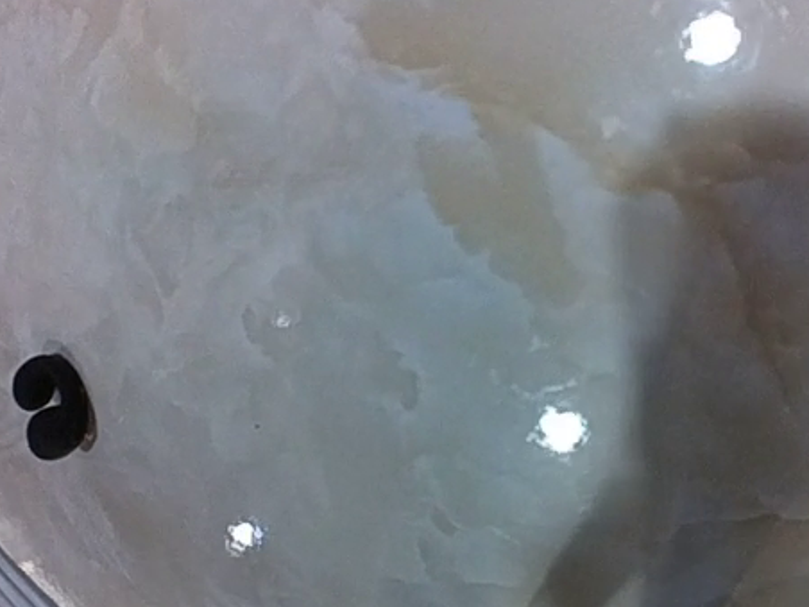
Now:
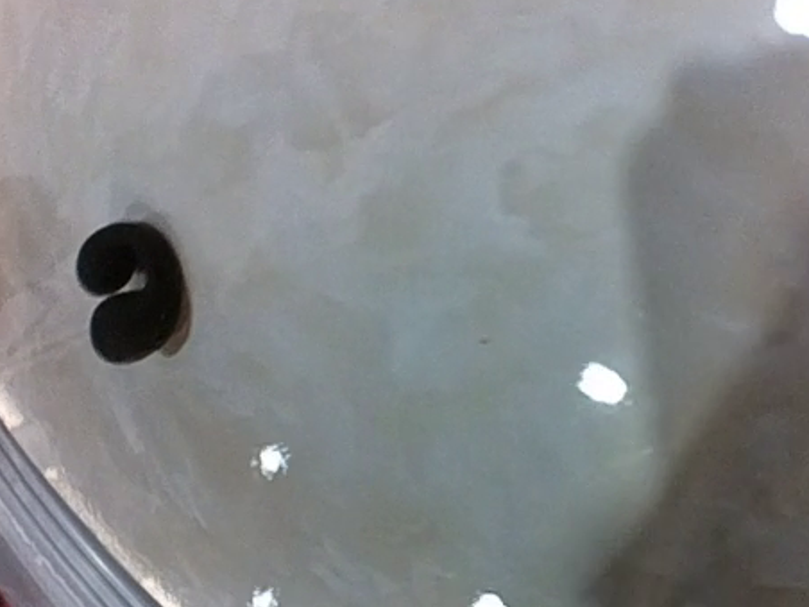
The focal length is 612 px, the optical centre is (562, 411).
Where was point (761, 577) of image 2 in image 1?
[466, 579]
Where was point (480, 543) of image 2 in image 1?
[294, 570]
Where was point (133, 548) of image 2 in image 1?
out of view
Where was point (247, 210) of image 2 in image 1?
[117, 345]
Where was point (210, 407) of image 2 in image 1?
[119, 488]
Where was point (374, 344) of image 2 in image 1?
[202, 434]
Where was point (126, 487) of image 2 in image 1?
[74, 559]
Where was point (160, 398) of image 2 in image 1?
[86, 484]
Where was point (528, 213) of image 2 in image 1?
[262, 340]
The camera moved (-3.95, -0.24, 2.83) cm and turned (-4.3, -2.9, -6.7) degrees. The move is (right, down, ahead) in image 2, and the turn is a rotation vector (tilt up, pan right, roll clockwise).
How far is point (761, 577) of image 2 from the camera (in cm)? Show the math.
Match in image 1: (466, 579)
Lens distortion: too large to triangulate
Depth by eye ≈ 7.4 cm
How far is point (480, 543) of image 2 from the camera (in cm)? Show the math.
Match in image 1: (294, 570)
Lens distortion: too large to triangulate
Depth by eye ≈ 9.0 cm
